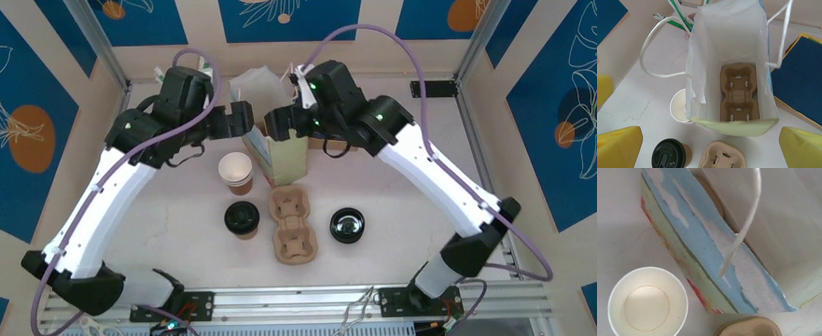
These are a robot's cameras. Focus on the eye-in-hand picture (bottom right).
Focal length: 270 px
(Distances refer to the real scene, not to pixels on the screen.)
The distance of the spot at (633,244) from the spot at (667,329) is about 156 millimeters.
Measured point to point, the spot at (710,275) and the spot at (719,222) are 116 millimeters apart.
The range from the camera to the spot at (597,258) is 412 millimeters.
The additional distance from the camera to the spot at (693,303), beyond the spot at (719,222), is 237 millimeters.
Along the camera's viewing axis, the spot at (710,275) is 302 millimeters out.
By my estimate, the spot at (744,331) is 385 millimeters from the camera.
